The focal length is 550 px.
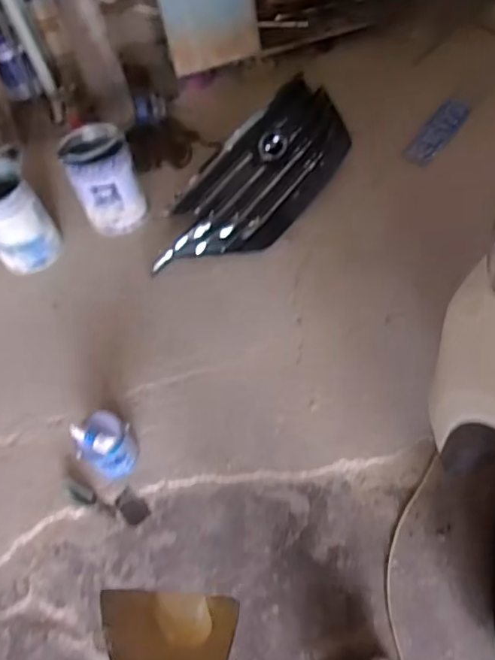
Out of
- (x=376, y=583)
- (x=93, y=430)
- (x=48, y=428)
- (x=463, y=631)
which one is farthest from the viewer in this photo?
(x=48, y=428)

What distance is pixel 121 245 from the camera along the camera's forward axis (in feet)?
8.143

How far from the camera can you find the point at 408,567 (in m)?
1.474

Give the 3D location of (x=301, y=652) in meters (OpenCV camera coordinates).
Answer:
(0.149, 0.897, 1.407)

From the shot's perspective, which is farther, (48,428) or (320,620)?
(48,428)

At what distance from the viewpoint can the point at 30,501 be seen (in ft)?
6.443

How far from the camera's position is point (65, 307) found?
2.426 metres

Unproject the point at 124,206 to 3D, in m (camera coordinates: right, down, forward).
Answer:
(-0.511, -0.510, 2.513)

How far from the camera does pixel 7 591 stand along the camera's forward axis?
1680mm

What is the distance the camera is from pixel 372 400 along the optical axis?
184.7cm

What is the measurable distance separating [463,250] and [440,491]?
1.005 meters

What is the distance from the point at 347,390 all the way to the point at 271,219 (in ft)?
2.925

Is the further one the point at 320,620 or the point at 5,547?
the point at 5,547

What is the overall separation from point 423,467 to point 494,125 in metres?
1.735

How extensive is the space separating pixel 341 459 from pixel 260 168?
1.342 metres

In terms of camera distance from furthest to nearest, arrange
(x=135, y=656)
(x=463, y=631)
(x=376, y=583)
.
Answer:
(x=376, y=583) > (x=463, y=631) > (x=135, y=656)

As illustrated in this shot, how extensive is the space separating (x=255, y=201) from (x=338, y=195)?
41.6 centimetres

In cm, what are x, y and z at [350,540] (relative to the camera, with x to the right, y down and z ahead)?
(31.5, 64.0, 156.6)

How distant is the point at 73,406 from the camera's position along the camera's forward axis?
205.2cm

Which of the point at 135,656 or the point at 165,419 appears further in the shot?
the point at 165,419

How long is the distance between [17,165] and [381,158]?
1561mm

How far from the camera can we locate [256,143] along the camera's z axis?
8.215 feet

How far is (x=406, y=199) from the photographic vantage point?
2.444 meters
